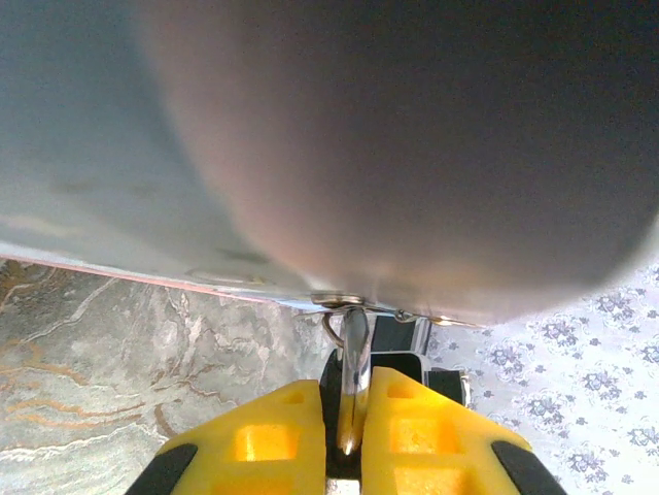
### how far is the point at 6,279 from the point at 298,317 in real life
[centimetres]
15.7 centimeters

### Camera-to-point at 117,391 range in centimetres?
11.5 centimeters

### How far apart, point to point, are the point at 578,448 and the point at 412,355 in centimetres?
52.6 centimeters

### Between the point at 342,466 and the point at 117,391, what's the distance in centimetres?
7.7 centimeters

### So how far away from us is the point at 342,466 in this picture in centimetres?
7.3 centimeters

